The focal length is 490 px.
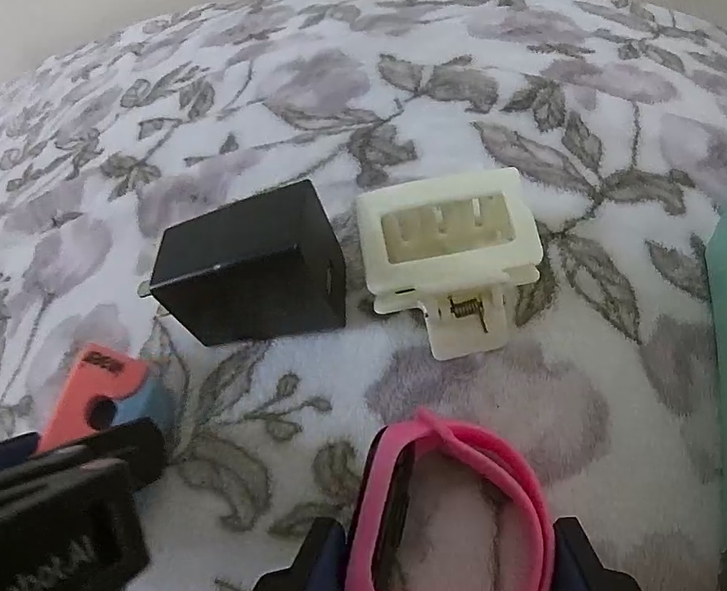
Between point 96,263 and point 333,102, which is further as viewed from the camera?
point 333,102

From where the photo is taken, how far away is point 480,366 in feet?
0.46

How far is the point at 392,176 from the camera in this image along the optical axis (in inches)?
7.65

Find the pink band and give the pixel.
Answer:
[456,549]

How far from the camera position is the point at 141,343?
0.570 ft

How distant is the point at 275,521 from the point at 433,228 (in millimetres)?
95

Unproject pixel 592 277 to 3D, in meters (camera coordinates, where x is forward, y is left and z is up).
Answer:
(0.150, -0.075, 0.008)

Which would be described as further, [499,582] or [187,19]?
[187,19]

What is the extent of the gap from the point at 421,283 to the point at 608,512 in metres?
0.08

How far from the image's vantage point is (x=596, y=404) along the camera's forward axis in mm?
125

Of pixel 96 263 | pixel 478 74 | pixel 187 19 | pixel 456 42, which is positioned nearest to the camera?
pixel 96 263

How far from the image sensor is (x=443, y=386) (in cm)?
13.9

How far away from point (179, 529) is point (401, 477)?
7.2 cm

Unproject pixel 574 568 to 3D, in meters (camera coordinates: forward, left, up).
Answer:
(0.081, -0.042, -0.054)

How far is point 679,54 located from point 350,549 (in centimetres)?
31.7

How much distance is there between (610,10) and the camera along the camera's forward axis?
277 millimetres

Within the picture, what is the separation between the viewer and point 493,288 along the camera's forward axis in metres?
0.13

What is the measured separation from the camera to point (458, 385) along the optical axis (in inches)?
5.43
